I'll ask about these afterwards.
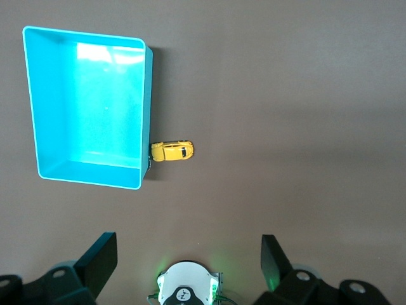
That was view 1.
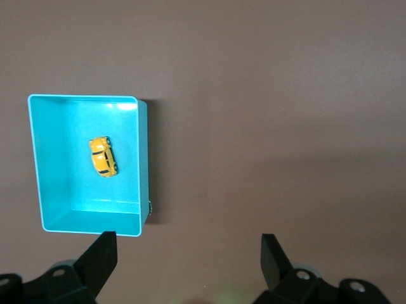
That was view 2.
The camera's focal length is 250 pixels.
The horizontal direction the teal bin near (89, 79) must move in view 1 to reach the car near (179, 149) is right.
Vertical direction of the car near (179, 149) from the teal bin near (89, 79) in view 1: down
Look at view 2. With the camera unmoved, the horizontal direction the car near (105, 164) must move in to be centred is right.
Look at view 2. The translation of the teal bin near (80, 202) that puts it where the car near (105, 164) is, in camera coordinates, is 91 mm to the right, 107 mm up and 58 mm back.
